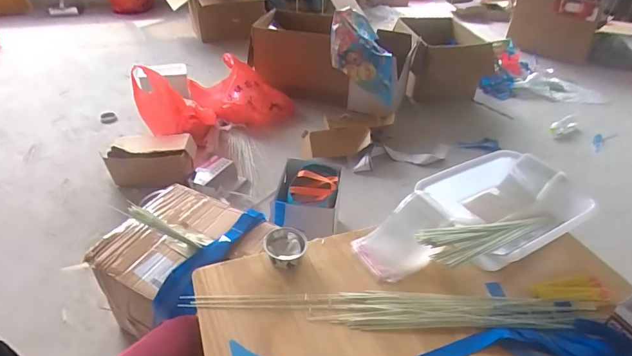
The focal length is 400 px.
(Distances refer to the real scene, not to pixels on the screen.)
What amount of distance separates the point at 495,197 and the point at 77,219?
158.6 cm

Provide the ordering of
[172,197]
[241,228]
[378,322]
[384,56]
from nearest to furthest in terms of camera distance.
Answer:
[378,322] < [241,228] < [172,197] < [384,56]

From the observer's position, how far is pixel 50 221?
1.666m

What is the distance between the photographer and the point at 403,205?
0.826 meters

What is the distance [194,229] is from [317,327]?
58.2cm

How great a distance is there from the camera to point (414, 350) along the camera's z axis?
25.24 inches

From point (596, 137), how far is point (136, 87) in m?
2.517

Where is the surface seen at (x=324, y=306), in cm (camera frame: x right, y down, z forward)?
(1.5, 22.5, 70.4)

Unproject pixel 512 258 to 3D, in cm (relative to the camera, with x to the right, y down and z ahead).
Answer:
(35.9, 14.7, 72.5)

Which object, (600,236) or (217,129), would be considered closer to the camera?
(600,236)

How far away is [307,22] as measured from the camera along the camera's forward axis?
7.697 feet

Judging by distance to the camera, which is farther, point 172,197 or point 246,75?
point 246,75

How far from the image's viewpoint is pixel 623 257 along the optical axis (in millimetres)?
1730

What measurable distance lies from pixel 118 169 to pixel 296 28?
1316mm

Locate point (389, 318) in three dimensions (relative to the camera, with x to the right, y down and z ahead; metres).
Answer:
(0.127, 0.241, 0.687)

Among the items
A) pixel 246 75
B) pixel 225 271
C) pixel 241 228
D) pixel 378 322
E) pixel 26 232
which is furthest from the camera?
pixel 246 75

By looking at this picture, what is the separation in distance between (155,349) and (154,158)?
122.2 centimetres

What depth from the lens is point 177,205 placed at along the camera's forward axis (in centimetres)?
122.3

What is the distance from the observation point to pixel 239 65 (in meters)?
2.432

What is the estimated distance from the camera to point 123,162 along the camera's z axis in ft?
5.886

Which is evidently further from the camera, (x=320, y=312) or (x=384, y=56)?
(x=384, y=56)

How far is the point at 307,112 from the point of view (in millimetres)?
2545

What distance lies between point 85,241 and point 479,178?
1453 mm
